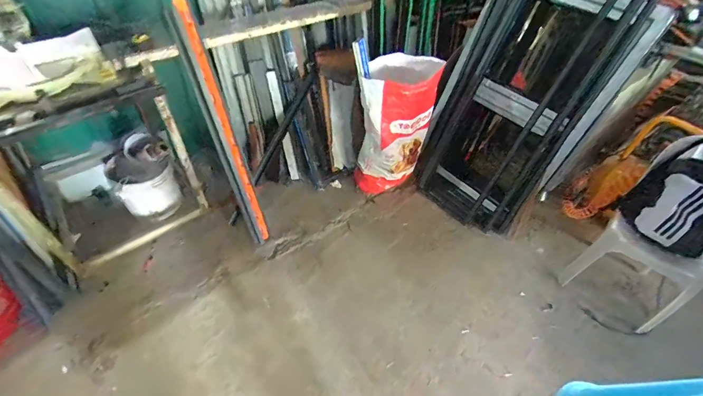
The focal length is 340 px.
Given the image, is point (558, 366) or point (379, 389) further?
point (558, 366)

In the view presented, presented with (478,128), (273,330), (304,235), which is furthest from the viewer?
(478,128)

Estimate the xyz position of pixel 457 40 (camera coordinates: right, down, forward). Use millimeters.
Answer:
(649, -958, 2066)

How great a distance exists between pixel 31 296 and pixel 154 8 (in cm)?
131.3

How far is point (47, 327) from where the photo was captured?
143.2 centimetres

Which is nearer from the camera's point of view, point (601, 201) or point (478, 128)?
point (601, 201)

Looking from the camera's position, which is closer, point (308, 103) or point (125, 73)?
point (125, 73)

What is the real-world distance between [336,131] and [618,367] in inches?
70.91

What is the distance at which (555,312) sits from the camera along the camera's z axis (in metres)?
1.577

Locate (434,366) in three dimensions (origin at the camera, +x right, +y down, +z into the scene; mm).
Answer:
(353, 718, 1446)

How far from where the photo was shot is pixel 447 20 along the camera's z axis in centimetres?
200.0

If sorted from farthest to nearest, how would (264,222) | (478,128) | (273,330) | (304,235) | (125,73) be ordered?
(478,128) → (304,235) → (264,222) → (273,330) → (125,73)

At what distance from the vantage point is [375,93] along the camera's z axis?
1.517m

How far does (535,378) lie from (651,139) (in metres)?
1.132

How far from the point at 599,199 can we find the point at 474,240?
69.2 centimetres

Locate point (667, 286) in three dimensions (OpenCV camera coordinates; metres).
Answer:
(1.526, 0.429, 1.633)

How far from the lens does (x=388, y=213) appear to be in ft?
6.503

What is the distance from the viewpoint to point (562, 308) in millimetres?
1574

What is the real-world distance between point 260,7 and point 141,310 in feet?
5.536

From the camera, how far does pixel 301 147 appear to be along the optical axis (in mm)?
2029

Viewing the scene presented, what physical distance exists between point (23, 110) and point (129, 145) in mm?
428

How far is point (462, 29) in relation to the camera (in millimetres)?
1970

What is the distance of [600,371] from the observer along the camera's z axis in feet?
4.921
